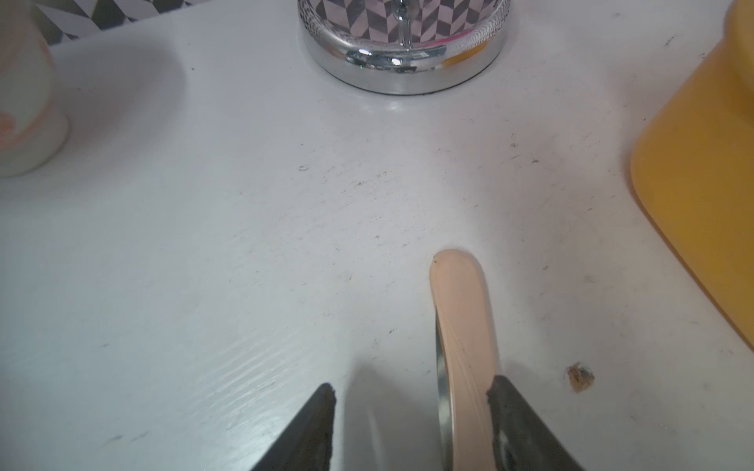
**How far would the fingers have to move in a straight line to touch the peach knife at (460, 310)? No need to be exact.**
4 cm

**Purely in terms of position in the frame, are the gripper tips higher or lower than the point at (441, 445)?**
higher

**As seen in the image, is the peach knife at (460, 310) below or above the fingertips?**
above

